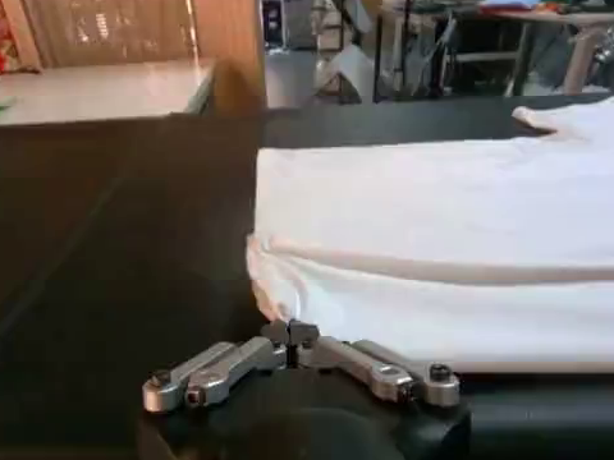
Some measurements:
Pixel (357, 146) has a depth from the camera of 0.55 metres.
Taking depth into account, pixel (370, 18) and pixel (470, 55) are 0.99 metres apart.
From the viewpoint of this photo, pixel (50, 64) is 1.29 metres away.
Looking through the camera, pixel (370, 18) is about 3.88 metres away.
Pixel (315, 78) sits 4.66 metres from the camera.
The camera's distance to pixel (381, 206) comes out to 0.39 metres.
From where the picture was taken, pixel (470, 55) is about 4.03 metres away.
The camera sees pixel (127, 162) at a depth of 0.53 metres.
